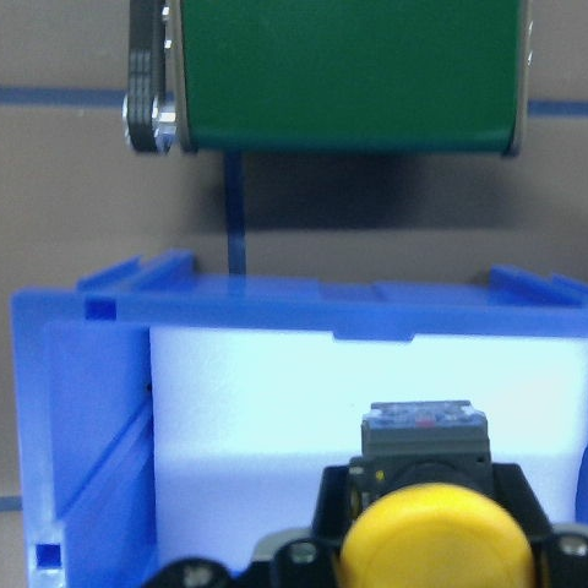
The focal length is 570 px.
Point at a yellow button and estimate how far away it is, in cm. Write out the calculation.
Pixel: (431, 537)
Endpoints: (346, 535), (524, 535)
Size in the image = 524 - 346 = 178 px
Real size ~ 3.8 cm
Distance from the camera = focal length * real size / size in the image = 570 * 3.8 / 178 = 12.2 cm
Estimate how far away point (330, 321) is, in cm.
20.7
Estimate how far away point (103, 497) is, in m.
0.252
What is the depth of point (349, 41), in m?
0.252
